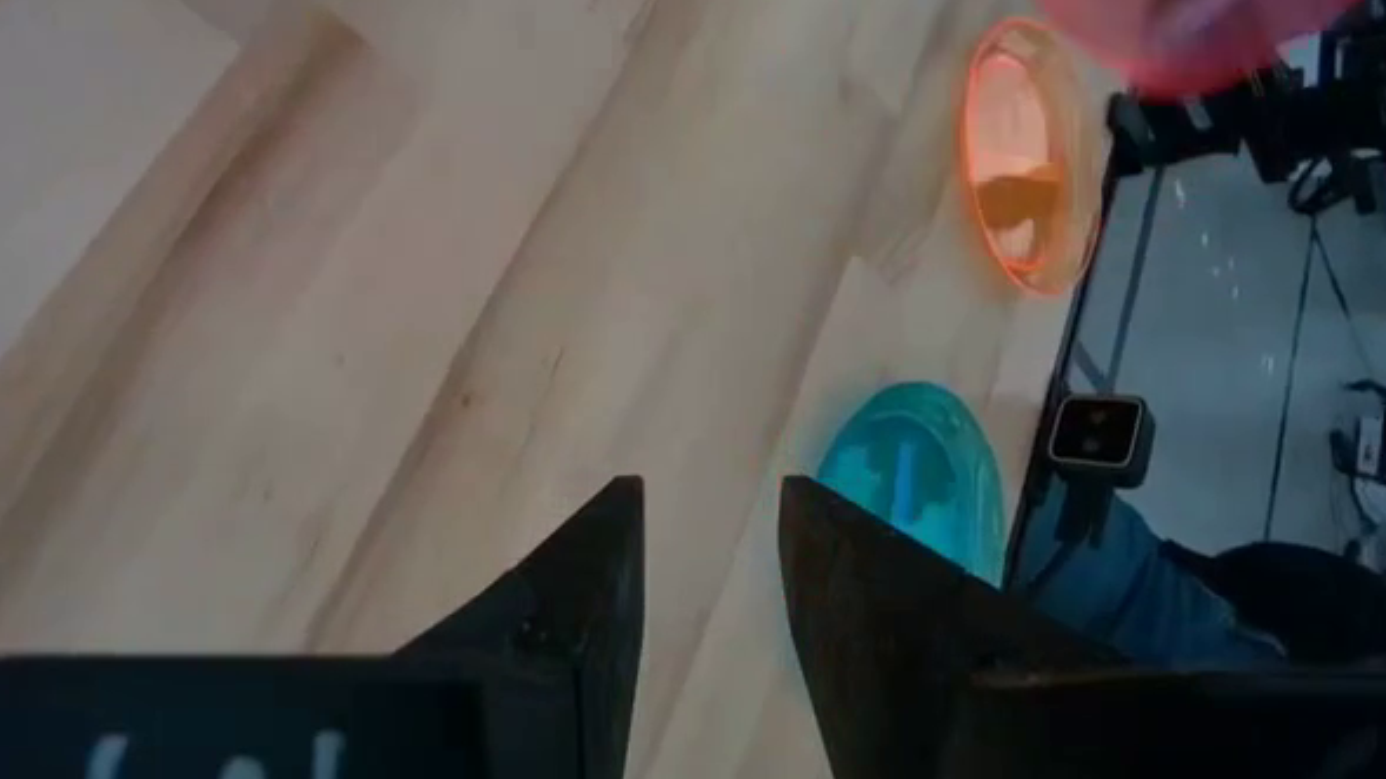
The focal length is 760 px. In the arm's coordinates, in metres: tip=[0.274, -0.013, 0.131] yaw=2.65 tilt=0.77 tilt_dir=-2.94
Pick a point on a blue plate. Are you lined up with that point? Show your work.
Blue plate: pixel (909, 462)
Going straight down, the gripper lands at: (396, 497)
Error right in the image ≈ 0.248 m
Error up in the image ≈ 0.011 m
Image right, in the arm's axes = (cos(yaw), sin(yaw)) = (cos(2.65), sin(2.65)) = (-0.882, 0.472)
Image up, in the arm's axes = (-sin(yaw), cos(yaw)) = (-0.472, -0.882)
Move = error right × image right + error up × image up = 0.248 × (-0.882, 0.472) + 0.011 × (-0.472, -0.882) = (-0.224, 0.107) m
Target = tip + move = (0.274, -0.013) + (-0.224, 0.107) = (0.050, 0.094) m
Distance to move = √((-0.224)² + 0.107²) = 0.248 m
Lined up (within 0.02 m)? 0.248 ≥ 0.02, so no
